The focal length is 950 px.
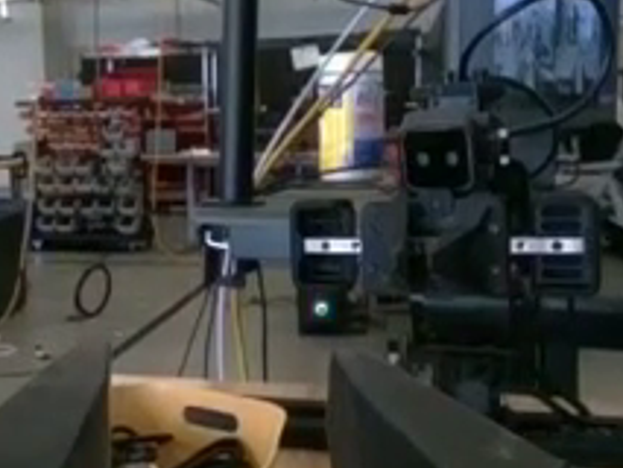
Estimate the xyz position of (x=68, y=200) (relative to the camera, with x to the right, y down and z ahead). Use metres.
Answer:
(-1.213, -0.166, 4.590)

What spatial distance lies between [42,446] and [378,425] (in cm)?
3.1

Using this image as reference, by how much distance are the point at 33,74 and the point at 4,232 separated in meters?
1.389

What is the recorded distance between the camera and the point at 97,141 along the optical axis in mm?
4586

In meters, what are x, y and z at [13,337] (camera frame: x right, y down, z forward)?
(-1.157, 0.405, 3.537)

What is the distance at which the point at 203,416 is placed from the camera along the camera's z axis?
0.596 m

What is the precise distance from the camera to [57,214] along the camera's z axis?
15.057ft

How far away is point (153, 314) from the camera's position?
3.734 m

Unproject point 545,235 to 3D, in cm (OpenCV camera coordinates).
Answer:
(13.3, 0.1, 59.2)

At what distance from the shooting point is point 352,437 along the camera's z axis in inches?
3.84

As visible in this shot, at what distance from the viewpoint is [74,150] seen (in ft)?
14.992

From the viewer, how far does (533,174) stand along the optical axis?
0.601m

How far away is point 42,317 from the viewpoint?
3.735 metres

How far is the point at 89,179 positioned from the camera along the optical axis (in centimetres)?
459.6
